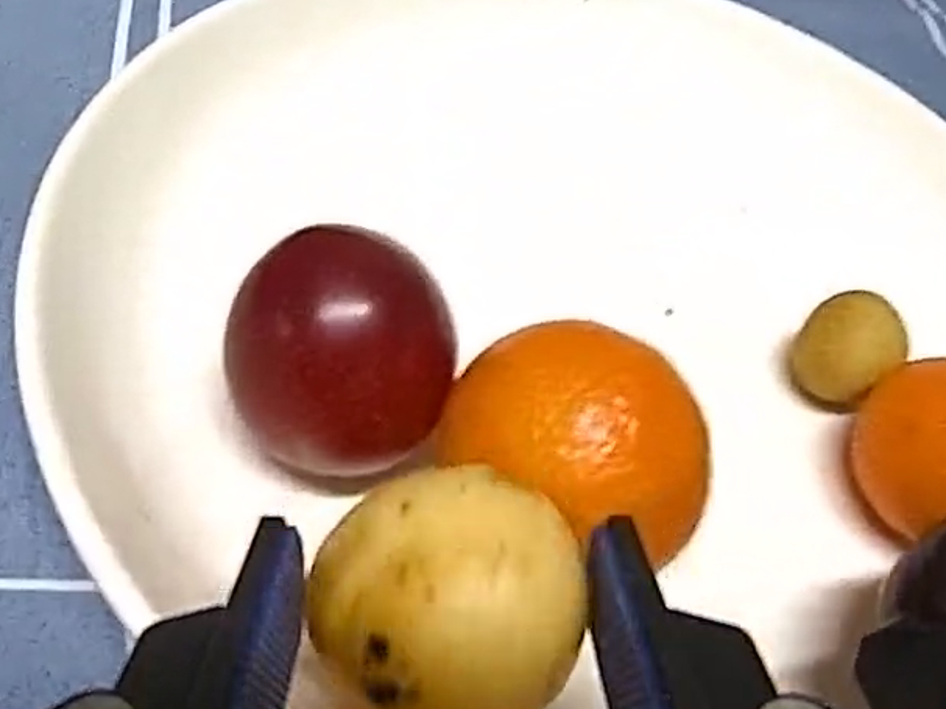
(1) Relative to the camera, what is the 3D location of the red apple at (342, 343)? Give three values in millimeters along the axes x right, y down, z forward.
Solution: (-15, 7, 145)
